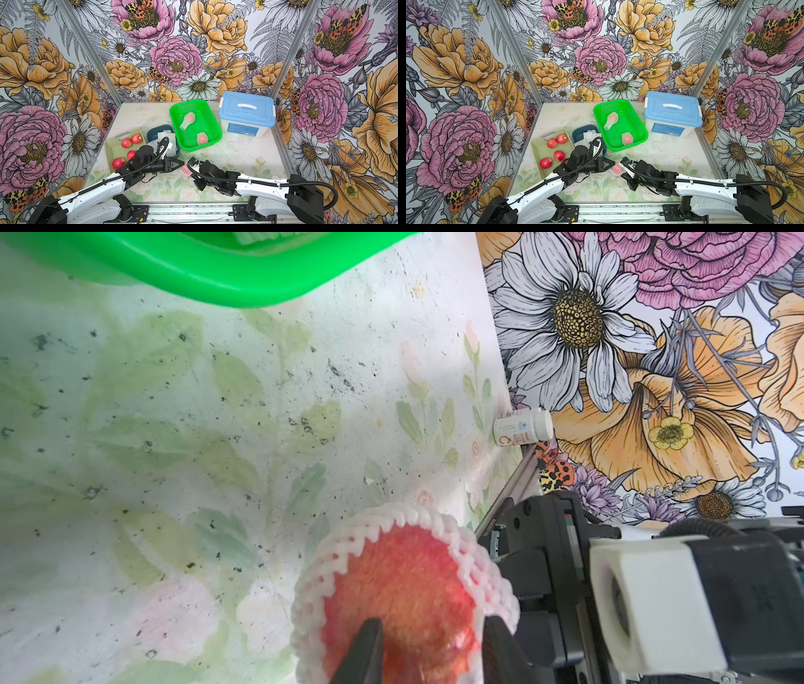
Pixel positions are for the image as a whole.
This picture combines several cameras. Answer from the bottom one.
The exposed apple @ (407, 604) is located 1.4 cm from the end effector's fingertips.
